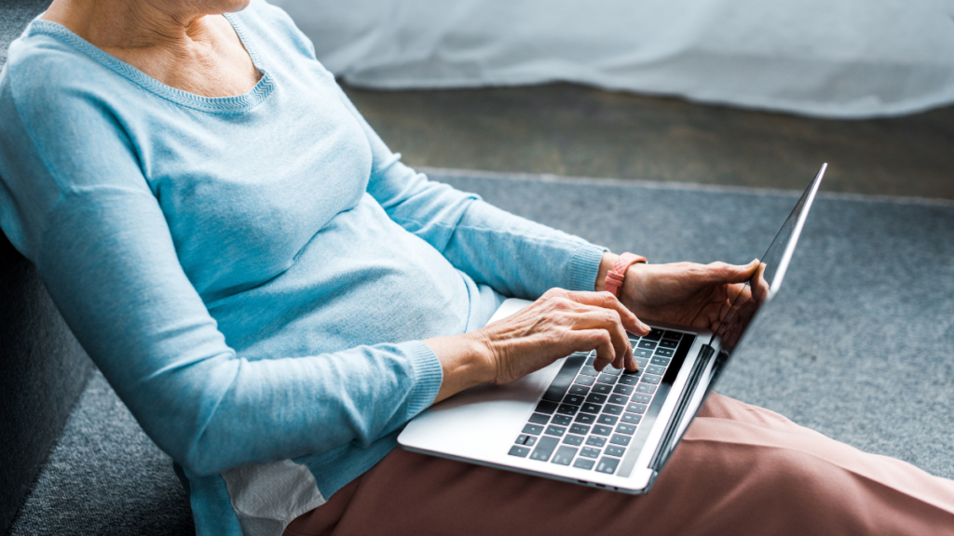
- Q: distance between the spot at (241, 212) and the sweater sleeve at (478, 231)? Measure in centimeters.
- Estimated: 32.3 centimeters.
- which one is more distant the sweater sleeve at (478, 231) or the sweater neckline
- The sweater sleeve, by depth.
- What's the 3D distance the silver laptop at (604, 400) to the laptop keyboard at (595, 408)? Measure in centimeters.
- Looks like 1.4 centimeters.
